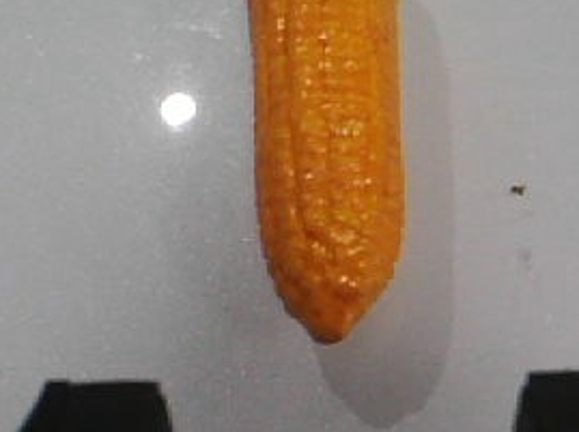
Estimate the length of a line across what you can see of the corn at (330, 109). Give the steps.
Real span: about 3.8 cm
Edges: (257, 111), (399, 108)
Span in pixels = sqrt((399 - 257)^2 + (111 - 108)^2) = 142 px
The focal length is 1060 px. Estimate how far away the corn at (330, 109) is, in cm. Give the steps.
Distance from the camera = focal length * real span / span in pixels = 1060 * 3.8 / 142 = 28.4 cm
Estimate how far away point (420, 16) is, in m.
0.331
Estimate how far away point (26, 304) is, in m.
0.304
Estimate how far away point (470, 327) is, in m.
0.286
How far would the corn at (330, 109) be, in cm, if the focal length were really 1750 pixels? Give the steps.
Distance from the camera = focal length * real span / span in pixels = 1750 * 3.8 / 142 = 46.8 cm
